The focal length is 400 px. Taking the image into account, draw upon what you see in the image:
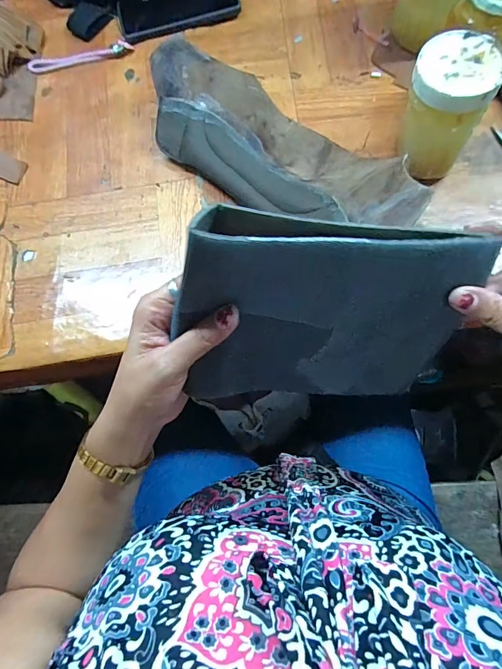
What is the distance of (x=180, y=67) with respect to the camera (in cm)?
46.0

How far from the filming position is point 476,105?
36.4 cm

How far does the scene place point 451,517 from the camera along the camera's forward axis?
600 millimetres

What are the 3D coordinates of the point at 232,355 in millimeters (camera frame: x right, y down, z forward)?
(-13, 15, 275)

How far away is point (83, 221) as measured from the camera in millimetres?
466

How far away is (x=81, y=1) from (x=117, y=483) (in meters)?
0.637

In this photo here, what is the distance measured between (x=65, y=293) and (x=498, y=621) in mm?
454

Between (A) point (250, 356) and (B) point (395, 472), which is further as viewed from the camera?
(B) point (395, 472)

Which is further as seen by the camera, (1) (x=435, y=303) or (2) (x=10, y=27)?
(2) (x=10, y=27)

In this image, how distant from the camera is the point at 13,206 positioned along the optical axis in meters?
0.481

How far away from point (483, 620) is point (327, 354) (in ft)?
0.560

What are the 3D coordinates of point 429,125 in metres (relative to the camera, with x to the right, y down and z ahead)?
(0.180, -0.210, 0.396)

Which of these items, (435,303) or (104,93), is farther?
(104,93)

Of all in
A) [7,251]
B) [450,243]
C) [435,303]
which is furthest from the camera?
[7,251]

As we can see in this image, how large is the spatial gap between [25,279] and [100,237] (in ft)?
0.310

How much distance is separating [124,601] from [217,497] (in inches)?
6.32

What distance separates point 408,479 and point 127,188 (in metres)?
0.534

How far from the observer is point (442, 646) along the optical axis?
0.192 m

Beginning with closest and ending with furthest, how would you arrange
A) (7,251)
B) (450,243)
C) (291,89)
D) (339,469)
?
(450,243) < (339,469) < (7,251) < (291,89)

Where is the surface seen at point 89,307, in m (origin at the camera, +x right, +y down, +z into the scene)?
(-0.175, -0.029, 0.433)

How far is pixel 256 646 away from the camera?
19.5 centimetres

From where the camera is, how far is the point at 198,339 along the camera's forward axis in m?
0.255

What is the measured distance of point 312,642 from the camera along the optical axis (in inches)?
6.51
